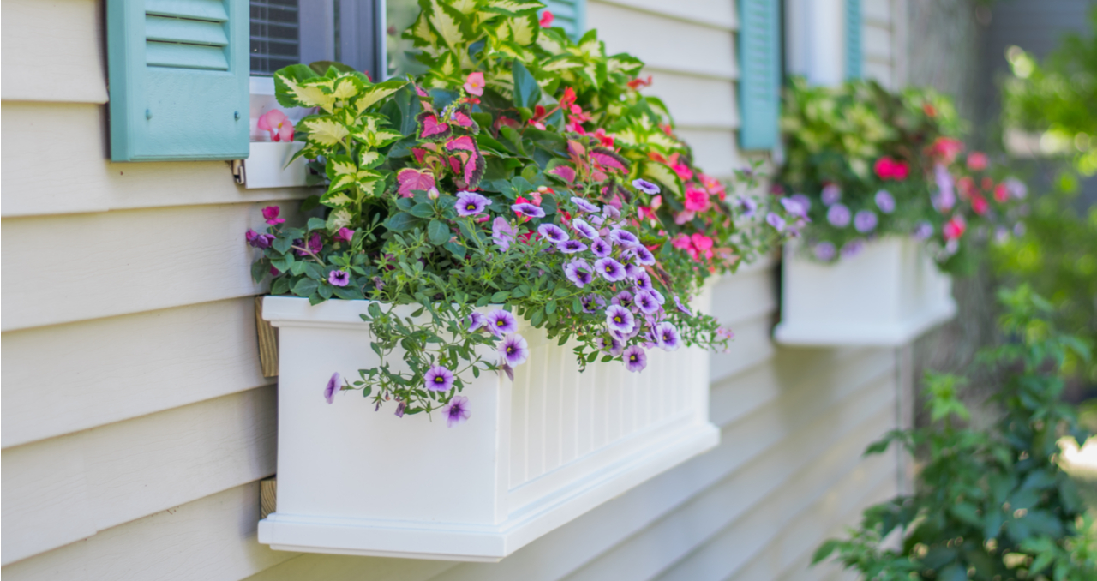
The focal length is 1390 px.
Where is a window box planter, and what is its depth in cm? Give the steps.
Pixel: (476, 458)
Opposite edges: (278, 458), (716, 431)
Span in the image = √((716 − 278)² + (458 − 431)²) = 439 px
Physical span ≈ 52.0 cm
Depth = focal length × physical span / span in the image = 1390 × 52.0 / 439 = 164.6 cm
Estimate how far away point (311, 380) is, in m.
1.644
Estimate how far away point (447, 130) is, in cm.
166.2
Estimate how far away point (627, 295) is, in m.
1.620
